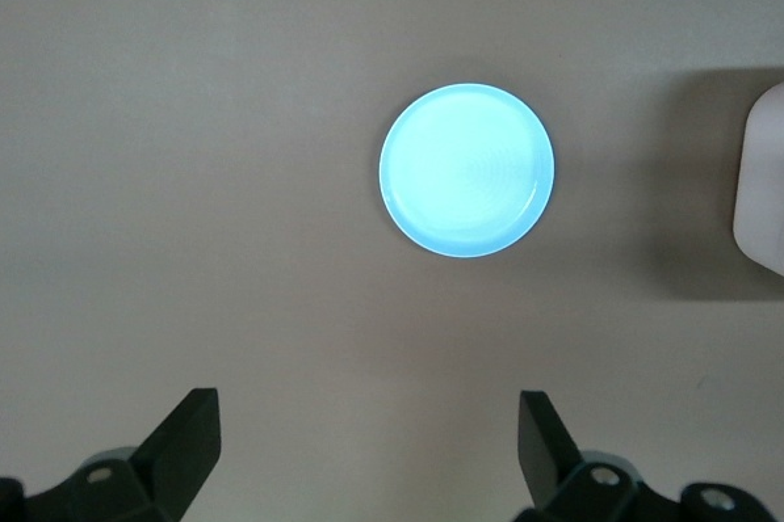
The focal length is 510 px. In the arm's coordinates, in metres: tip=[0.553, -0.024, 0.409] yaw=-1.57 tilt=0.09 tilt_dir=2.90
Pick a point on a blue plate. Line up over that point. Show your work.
Blue plate: at (468, 156)
Going straight down, the gripper lands at: (399, 221)
Gap right in the picture: about 0.076 m
Gap up in the picture: about 0.069 m
Picture right, in the arm's axes = (cos(yaw), sin(yaw)) = (cos(-1.57), sin(-1.57)) = (0.001, -1.000)
Picture up, in the arm's axes = (-sin(yaw), cos(yaw)) = (1.000, 0.001)
Move = gap right * picture right + gap up * picture up = 0.076 * (0.001, -1.000) + 0.069 * (1.000, 0.001) = (0.069, -0.076) m
Goal = tip + move = (0.553, -0.024) + (0.069, -0.076) = (0.622, -0.100) m
Distance to move = sqrt(0.069^2 + (-0.076)^2) = 0.103 m
Lined up to begin with (within 0.02 m)? 0.103 >= 0.02, so no
